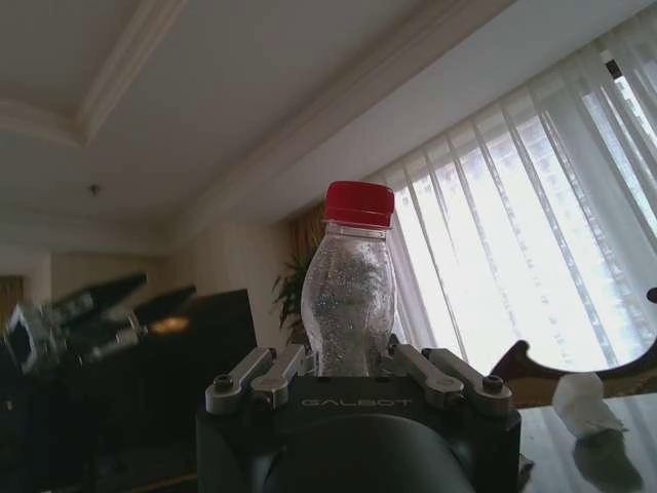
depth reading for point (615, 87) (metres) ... 2.18
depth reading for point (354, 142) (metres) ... 2.49
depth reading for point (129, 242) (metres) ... 3.24
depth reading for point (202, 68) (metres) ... 1.91
